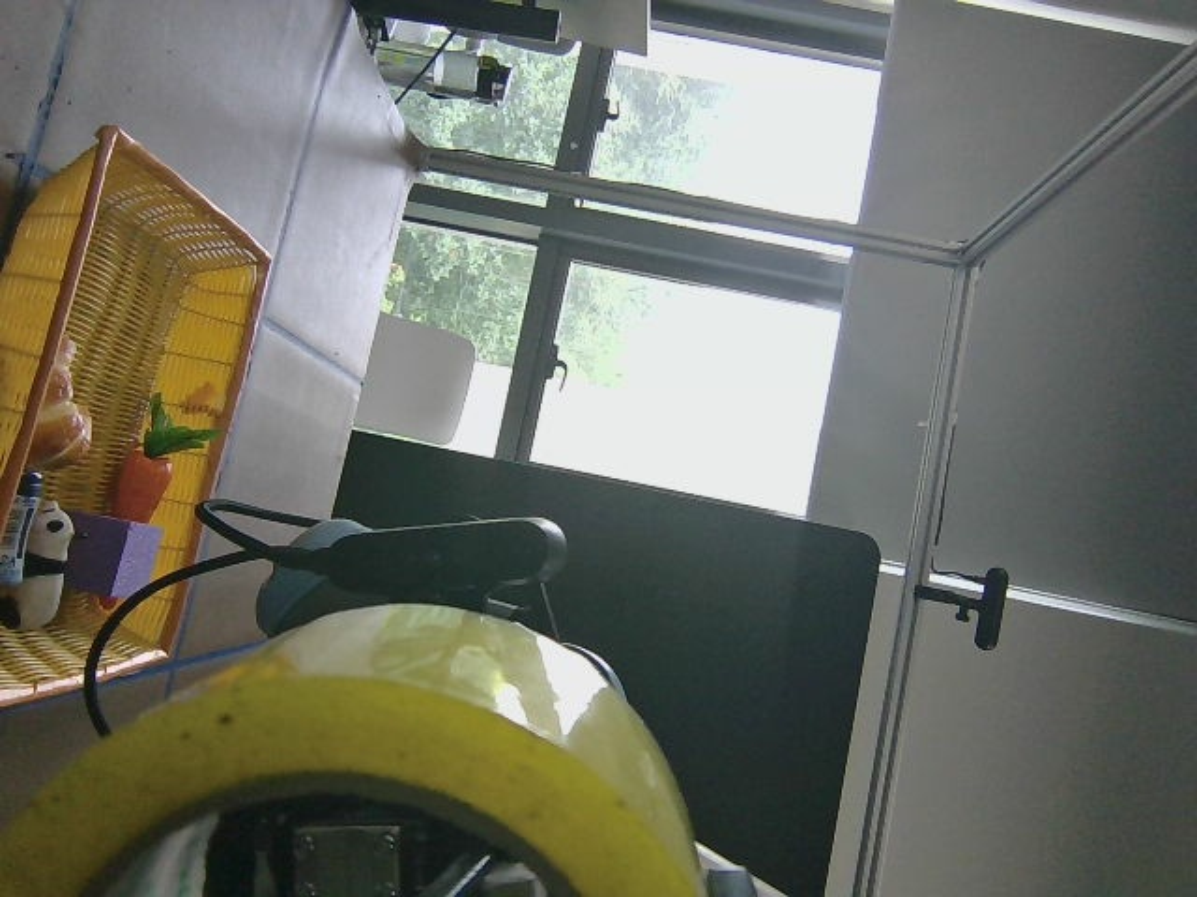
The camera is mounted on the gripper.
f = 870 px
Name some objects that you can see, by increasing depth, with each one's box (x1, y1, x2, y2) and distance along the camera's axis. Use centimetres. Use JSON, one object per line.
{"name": "small blue bottle", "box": [0, 471, 43, 587], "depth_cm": 58.8}
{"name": "panda toy", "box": [0, 501, 75, 630], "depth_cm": 62.5}
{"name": "purple block", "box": [65, 510, 163, 598], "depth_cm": 69.3}
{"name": "yellow wicker basket", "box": [0, 125, 269, 705], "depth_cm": 78.0}

